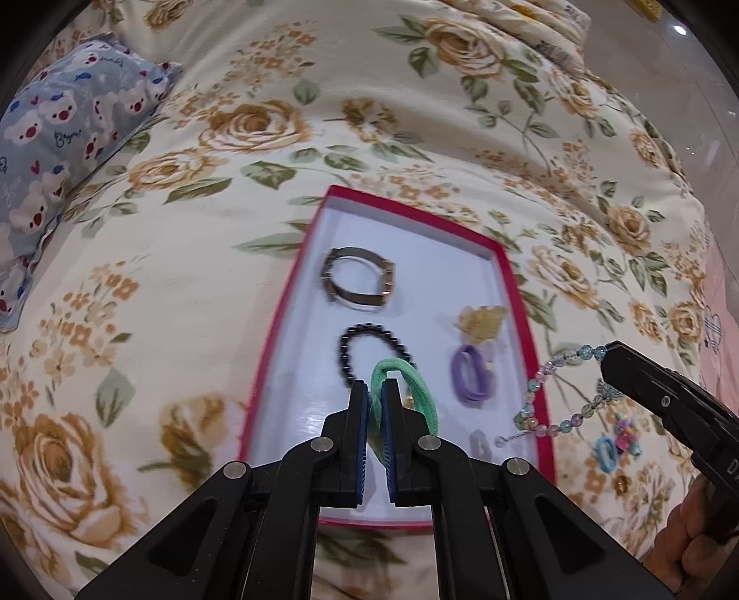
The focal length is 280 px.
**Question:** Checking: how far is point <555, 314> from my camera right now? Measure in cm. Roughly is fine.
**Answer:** 31 centimetres.

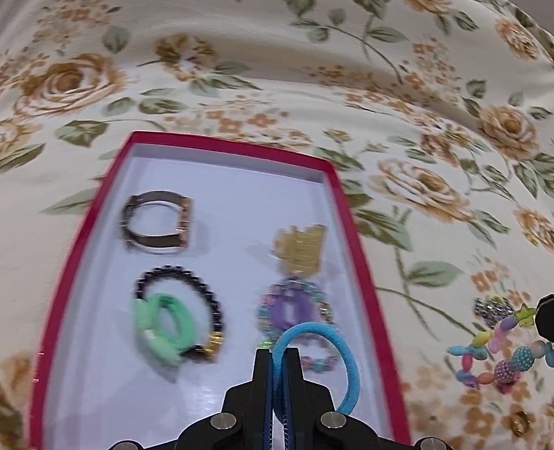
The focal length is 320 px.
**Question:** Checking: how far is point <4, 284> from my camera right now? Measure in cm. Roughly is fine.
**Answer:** 18 centimetres.

